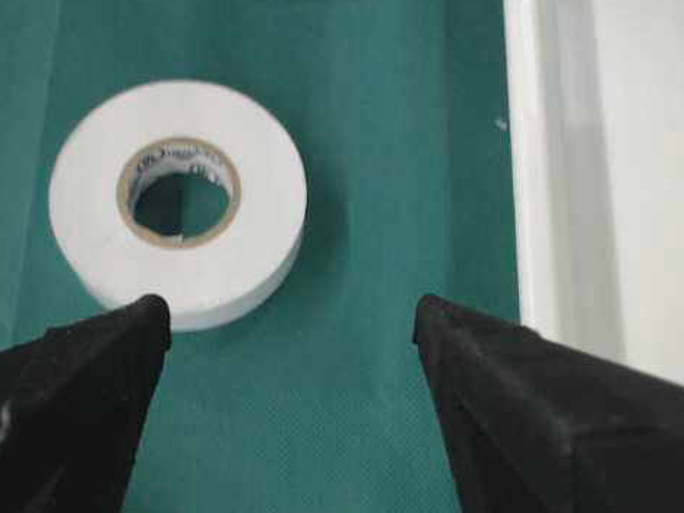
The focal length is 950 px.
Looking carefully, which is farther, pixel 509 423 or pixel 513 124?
pixel 513 124

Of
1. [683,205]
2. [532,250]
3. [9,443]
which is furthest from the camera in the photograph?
[683,205]

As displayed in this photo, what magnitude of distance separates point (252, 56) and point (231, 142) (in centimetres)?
4.6

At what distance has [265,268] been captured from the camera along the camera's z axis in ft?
0.897

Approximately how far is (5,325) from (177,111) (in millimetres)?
83

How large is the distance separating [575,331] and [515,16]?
96 millimetres

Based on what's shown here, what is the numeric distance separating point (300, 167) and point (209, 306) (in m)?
0.051

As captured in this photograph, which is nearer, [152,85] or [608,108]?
[152,85]

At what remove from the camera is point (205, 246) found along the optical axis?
0.274 metres

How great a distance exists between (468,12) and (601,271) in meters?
0.101

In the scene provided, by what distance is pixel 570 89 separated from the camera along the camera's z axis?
322 millimetres

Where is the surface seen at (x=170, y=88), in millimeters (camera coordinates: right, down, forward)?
(-53, -52, 292)

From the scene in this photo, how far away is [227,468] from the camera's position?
27.0 cm

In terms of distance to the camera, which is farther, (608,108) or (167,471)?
(608,108)

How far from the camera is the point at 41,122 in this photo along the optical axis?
1.002 feet

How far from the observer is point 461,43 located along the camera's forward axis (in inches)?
12.86

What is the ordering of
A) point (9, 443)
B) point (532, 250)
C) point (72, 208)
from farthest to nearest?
point (72, 208), point (532, 250), point (9, 443)

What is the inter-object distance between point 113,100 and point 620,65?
0.169m

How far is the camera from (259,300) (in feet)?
0.928

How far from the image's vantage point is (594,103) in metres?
0.321

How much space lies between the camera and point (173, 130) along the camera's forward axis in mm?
287

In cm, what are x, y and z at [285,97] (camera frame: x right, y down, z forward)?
(-1.9, -5.3, 31.5)

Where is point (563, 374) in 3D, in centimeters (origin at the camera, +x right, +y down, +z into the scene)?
(2.5, 1.4, 10.9)
